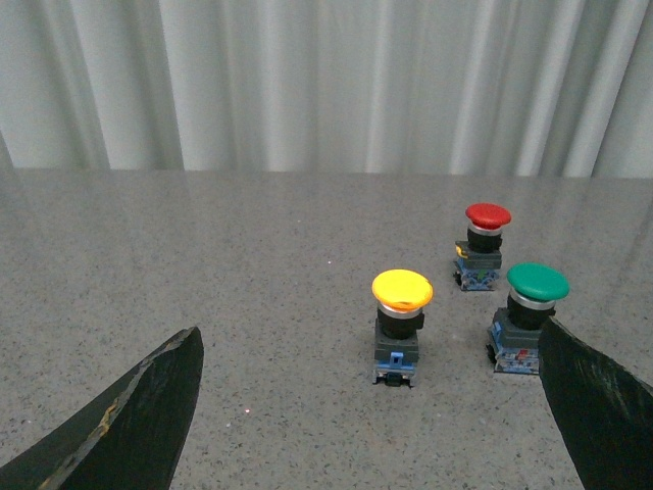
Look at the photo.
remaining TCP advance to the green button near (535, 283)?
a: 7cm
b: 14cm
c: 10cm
b: 14cm
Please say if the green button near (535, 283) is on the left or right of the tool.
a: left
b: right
b: right
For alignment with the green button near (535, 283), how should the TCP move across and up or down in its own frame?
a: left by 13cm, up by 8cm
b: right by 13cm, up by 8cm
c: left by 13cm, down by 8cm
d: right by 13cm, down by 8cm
d: right by 13cm, down by 8cm
